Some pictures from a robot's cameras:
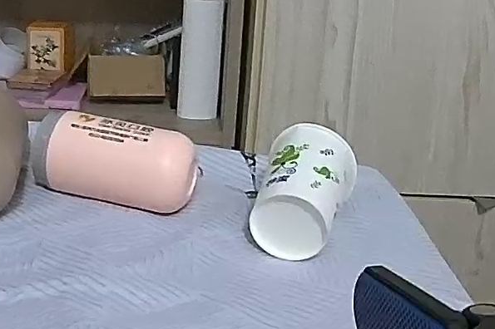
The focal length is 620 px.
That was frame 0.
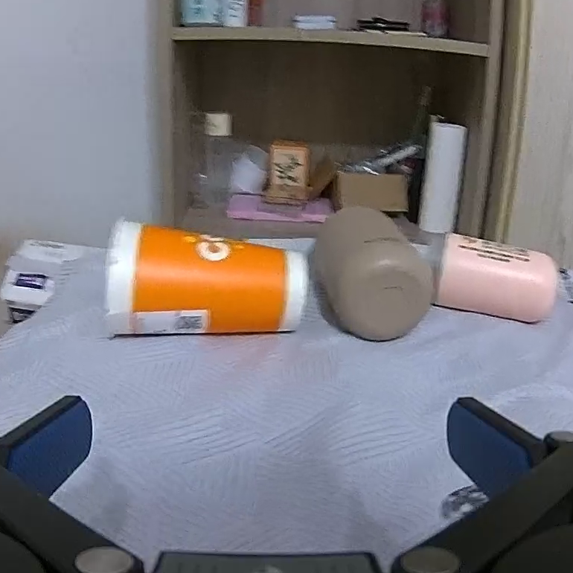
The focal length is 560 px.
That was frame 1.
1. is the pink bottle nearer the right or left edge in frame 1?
right
